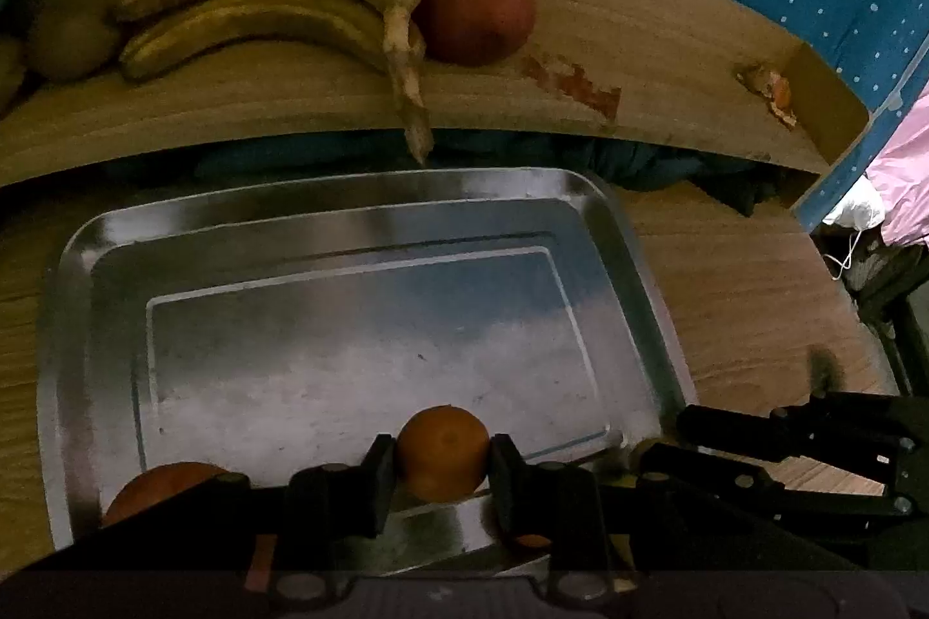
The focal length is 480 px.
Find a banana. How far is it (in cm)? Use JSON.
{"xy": [303, 13], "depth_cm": 18.3}
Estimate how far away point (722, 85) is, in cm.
29.7
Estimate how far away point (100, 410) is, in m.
0.16
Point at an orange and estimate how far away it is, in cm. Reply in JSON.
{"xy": [443, 444], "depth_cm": 13.8}
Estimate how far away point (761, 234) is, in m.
0.33
